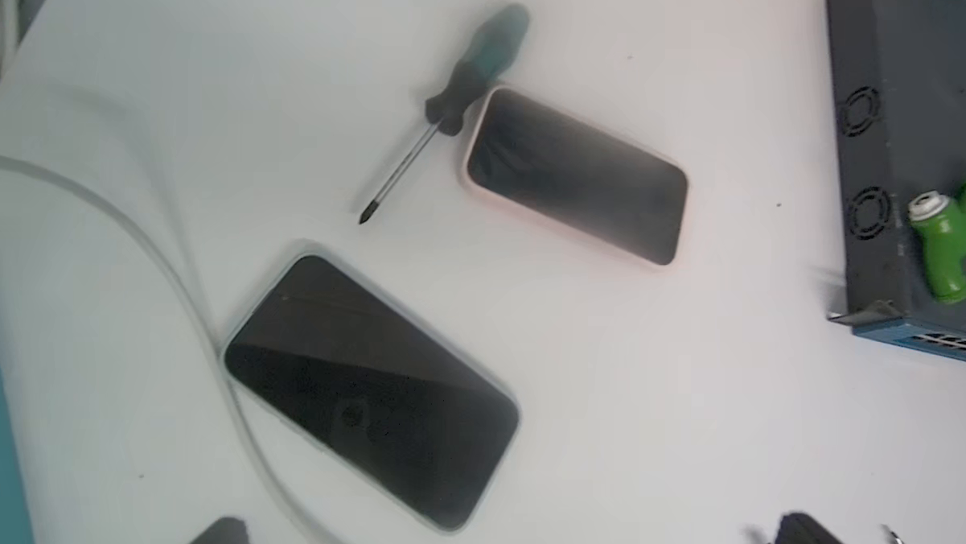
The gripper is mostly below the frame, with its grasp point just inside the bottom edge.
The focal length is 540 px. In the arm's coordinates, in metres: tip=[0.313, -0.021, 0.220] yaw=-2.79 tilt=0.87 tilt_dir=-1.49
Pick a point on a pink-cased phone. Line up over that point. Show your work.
Pink-cased phone: at (487, 194)
Spot straight below the gripper: (392, 477)
Offset right in the image ≈ 0.046 m
Offset up in the image ≈ 0.149 m
Image right, in the arm's axes = (cos(yaw), sin(yaw)) = (cos(-2.79), sin(-2.79)) = (-0.939, -0.344)
Image up, in the arm's axes = (-sin(yaw), cos(yaw)) = (0.344, -0.939)
Move = offset right × image right + offset up × image up = 0.046 × (-0.939, -0.344) + 0.149 × (0.344, -0.939) = (0.008, -0.156) m
New position = tip + move = (0.313, -0.021) + (0.008, -0.156) = (0.321, -0.177) m
Distance to move = √(0.008² + (-0.156)²) = 0.156 m
Lined up before moving (within 0.02 m)? 0.156 ≥ 0.02, so no
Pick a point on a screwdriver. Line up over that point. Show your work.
Screwdriver: at (497, 39)
Spot straight below the gripper: (392, 477)
Offset right in the image ≈ 0.044 m
Offset up in the image ≈ 0.237 m
Image right, in the arm's axes = (cos(yaw), sin(yaw)) = (cos(-2.79), sin(-2.79)) = (-0.939, -0.344)
Image up, in the arm's axes = (-sin(yaw), cos(yaw)) = (0.344, -0.939)
Move = offset right × image right + offset up × image up = 0.044 × (-0.939, -0.344) + 0.237 × (0.344, -0.939) = (0.040, -0.238) m
New position = tip + move = (0.313, -0.021) + (0.040, -0.238) = (0.353, -0.259) m
Distance to move = √(0.040² + (-0.238)²) = 0.241 m
Lined up before moving (within 0.02 m)? 0.241 ≥ 0.02, so no
